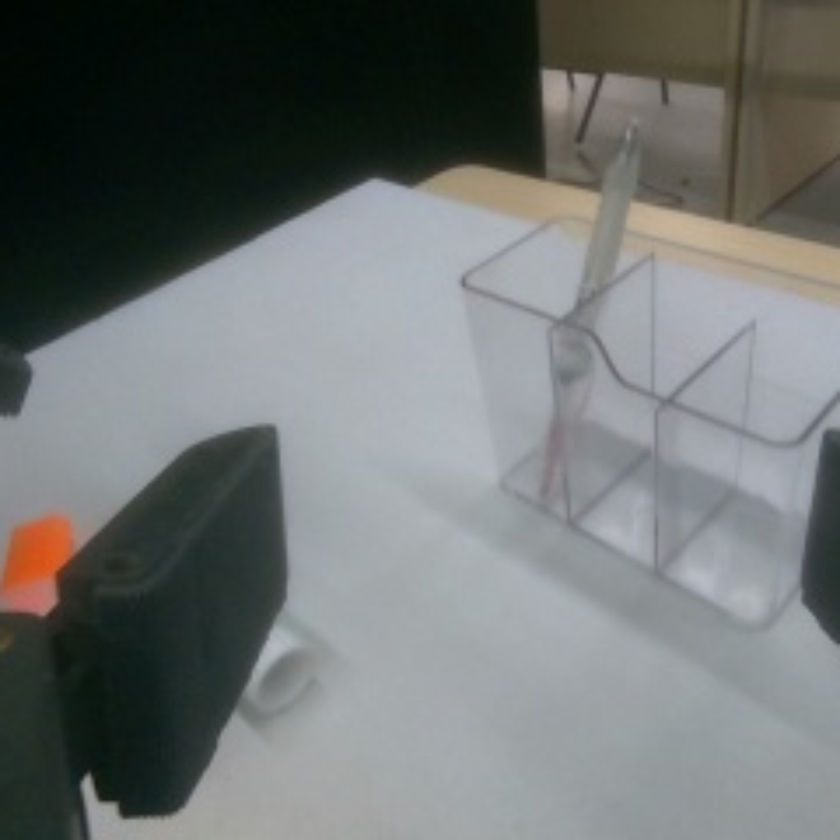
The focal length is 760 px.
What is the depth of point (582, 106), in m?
2.56
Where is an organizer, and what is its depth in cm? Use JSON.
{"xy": [614, 393], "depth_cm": 24.2}
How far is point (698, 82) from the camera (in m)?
1.71
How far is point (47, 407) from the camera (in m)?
0.43
